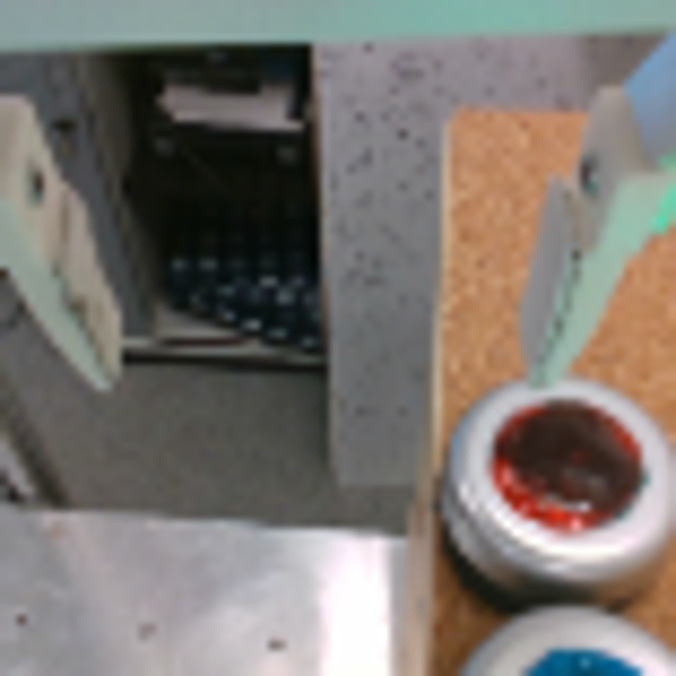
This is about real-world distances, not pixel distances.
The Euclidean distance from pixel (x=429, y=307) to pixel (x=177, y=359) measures 0.78 m.
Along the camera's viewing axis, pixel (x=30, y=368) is 2.03 m out.
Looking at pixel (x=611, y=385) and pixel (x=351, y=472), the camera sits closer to pixel (x=611, y=385).
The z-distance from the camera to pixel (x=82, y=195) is 1.68 m.
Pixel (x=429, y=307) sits 1.42 m from the camera.
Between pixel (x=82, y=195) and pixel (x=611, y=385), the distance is 1.49 m.
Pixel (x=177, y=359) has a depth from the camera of 2.02 m.
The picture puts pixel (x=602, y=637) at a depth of 0.23 m.
